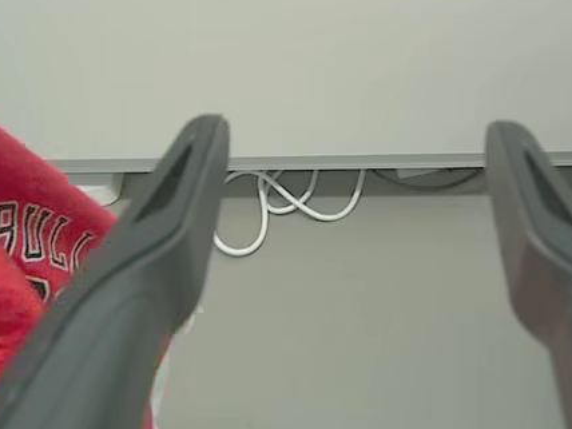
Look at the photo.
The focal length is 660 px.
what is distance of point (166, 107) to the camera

Approximately 783 millimetres

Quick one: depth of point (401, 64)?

Approximately 684 millimetres

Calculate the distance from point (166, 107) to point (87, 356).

Approximately 733 millimetres

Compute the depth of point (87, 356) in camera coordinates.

Approximately 74 millimetres

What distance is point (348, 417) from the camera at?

Approximately 622 millimetres

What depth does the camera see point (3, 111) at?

Approximately 836 millimetres

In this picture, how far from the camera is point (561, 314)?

Approximately 75 millimetres

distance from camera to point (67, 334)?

Approximately 76 millimetres

